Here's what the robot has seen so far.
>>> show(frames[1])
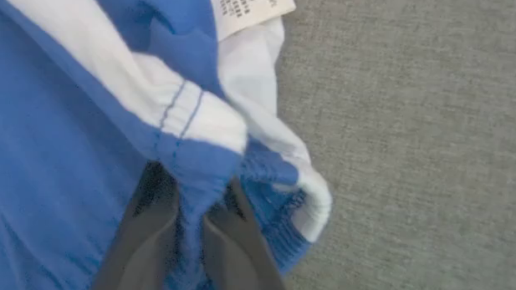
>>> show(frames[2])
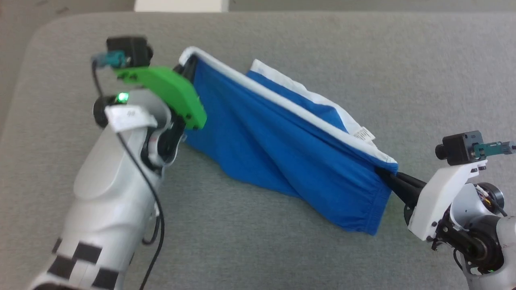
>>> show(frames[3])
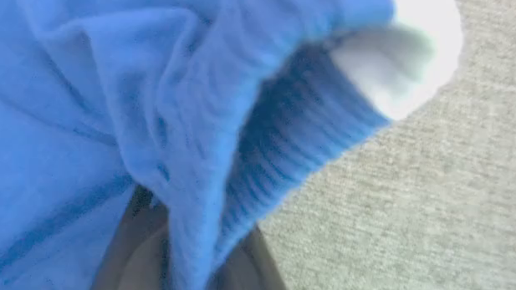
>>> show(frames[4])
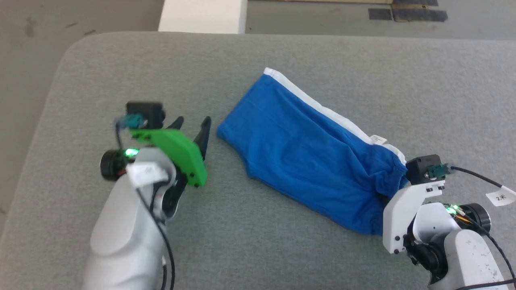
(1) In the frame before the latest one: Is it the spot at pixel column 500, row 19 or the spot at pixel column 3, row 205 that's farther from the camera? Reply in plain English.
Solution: My answer is the spot at pixel column 500, row 19.
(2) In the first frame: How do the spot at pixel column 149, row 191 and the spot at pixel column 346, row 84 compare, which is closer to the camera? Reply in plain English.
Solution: The spot at pixel column 149, row 191, it seems.
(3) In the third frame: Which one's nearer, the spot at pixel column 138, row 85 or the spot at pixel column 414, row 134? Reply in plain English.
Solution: The nearer one is the spot at pixel column 138, row 85.
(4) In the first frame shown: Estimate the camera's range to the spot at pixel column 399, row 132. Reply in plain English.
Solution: Roughly 13.6 cm.
